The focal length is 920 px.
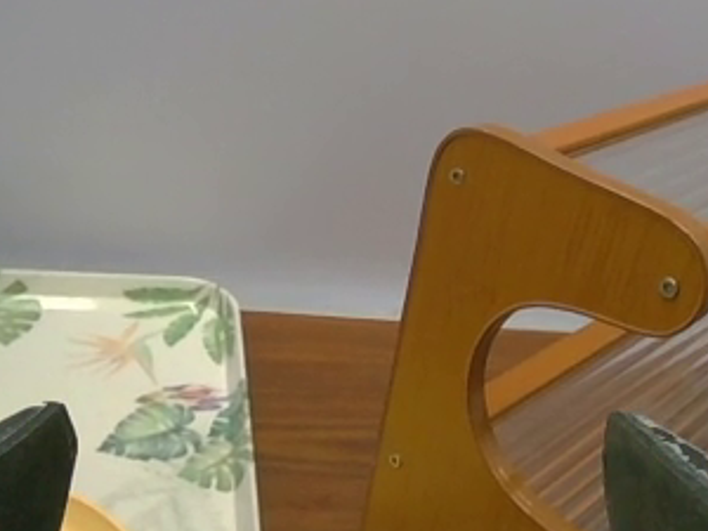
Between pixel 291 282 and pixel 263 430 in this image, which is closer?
pixel 263 430

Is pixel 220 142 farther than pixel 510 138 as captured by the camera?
Yes

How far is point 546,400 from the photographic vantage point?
45.2 centimetres

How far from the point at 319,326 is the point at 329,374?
6.2cm

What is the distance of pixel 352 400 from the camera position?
0.669m

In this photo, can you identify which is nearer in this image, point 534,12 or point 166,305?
point 534,12

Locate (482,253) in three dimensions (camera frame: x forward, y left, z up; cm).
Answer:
(32.5, -4.6, 0.4)

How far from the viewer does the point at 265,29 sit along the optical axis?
67.9 cm

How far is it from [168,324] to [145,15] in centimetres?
22.9

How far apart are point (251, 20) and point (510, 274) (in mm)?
419

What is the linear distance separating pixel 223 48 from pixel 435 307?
400mm

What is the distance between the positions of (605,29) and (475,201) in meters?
0.434

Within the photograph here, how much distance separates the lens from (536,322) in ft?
2.594

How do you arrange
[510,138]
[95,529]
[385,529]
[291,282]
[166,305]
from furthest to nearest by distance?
[291,282] → [166,305] → [95,529] → [385,529] → [510,138]

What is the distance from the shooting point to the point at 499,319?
12.94 inches

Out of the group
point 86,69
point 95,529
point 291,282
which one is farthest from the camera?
point 291,282

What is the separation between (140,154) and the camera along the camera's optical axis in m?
0.720

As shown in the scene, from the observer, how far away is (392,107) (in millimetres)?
715

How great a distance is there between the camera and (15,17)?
662mm

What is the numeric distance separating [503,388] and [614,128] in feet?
0.451

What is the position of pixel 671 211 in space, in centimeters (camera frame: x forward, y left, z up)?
(27.5, -9.6, 1.6)

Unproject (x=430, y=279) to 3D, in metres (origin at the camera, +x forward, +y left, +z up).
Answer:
(0.345, -0.029, -0.005)

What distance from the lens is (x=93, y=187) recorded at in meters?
0.732
